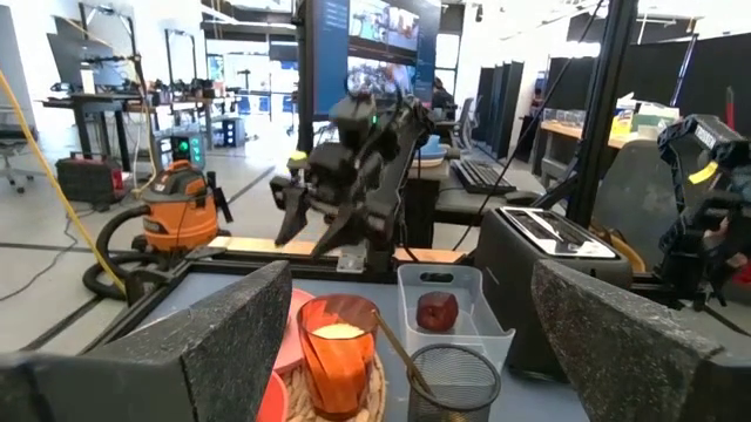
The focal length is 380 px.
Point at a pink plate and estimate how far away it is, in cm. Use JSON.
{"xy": [290, 351], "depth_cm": 48.2}
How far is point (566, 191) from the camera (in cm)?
67.8
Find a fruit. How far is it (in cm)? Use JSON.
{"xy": [437, 303], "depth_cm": 57.5}
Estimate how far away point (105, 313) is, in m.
1.982
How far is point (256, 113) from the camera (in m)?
5.160
